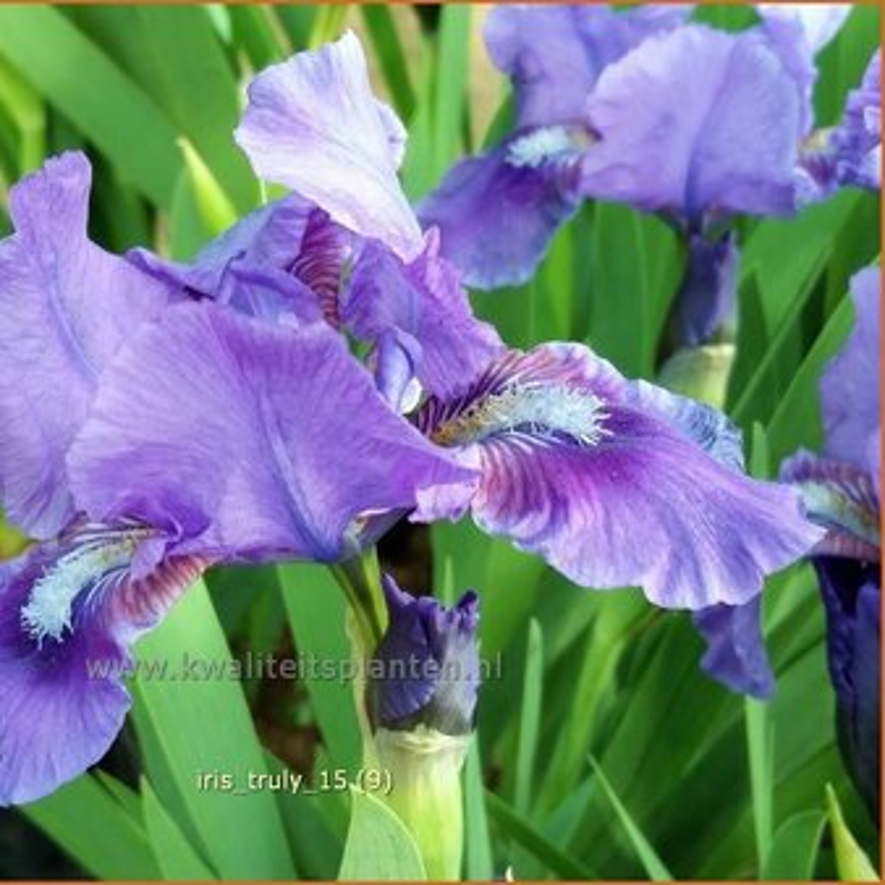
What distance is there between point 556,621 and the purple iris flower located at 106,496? 14.3 centimeters.
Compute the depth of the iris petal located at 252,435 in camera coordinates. 25.9 centimeters.
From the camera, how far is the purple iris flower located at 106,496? 26.5 centimeters.
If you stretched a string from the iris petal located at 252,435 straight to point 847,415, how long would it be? 11.9 centimeters.
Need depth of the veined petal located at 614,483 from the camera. 27.5 centimeters.
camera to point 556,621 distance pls 39.4 centimeters.
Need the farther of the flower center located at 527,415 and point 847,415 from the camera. Point 847,415.
